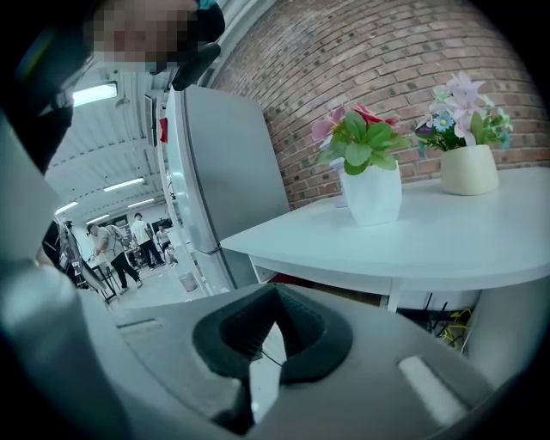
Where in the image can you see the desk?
[429,240]

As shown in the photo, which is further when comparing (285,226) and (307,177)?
(307,177)

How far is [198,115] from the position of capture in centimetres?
44.3

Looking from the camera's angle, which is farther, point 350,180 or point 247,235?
point 247,235

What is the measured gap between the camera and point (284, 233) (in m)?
0.234

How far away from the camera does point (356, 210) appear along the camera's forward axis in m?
0.138

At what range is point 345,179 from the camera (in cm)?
13.2

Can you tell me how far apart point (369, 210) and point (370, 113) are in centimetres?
10.4

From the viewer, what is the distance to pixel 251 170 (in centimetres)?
63.7

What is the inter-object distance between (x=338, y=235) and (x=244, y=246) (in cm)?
15.4

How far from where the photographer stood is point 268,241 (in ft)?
0.704

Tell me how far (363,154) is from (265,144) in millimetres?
766

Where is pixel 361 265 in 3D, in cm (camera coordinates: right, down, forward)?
(6.5, 3.4, 8.5)

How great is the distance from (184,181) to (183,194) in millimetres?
94

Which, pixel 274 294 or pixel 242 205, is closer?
pixel 274 294

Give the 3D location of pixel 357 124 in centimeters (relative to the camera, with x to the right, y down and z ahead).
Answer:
(7.2, -8.5, 8.8)

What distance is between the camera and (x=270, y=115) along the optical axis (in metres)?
0.763

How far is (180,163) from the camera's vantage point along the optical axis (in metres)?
0.419
